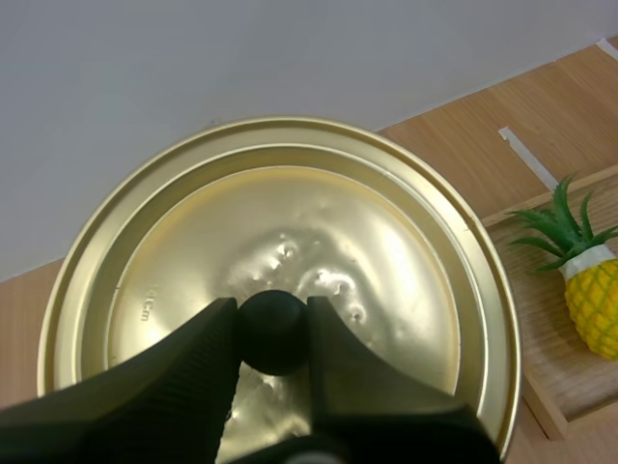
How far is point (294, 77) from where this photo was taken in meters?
0.315

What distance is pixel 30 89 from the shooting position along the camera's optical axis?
24.3 cm

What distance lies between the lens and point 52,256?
1.264ft

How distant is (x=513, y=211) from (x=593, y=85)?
0.685 ft

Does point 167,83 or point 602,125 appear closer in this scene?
point 167,83

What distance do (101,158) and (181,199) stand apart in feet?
0.650

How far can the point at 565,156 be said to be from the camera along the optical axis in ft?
1.194

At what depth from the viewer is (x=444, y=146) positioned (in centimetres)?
39.0

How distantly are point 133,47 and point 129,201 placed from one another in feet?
0.496

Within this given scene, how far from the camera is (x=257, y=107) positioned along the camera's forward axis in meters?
0.327

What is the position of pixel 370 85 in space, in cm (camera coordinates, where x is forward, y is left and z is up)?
(35.5, -5.2, 13.8)

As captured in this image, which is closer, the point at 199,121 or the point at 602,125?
the point at 199,121

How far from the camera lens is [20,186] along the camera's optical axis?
0.301 meters

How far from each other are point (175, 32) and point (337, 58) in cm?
13.1

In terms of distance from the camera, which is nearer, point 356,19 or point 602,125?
point 356,19

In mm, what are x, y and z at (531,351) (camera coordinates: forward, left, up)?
(279, -162, -91)

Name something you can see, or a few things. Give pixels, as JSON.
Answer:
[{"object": "gold lid", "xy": [386, 261]}]

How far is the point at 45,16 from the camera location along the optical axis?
0.700 feet
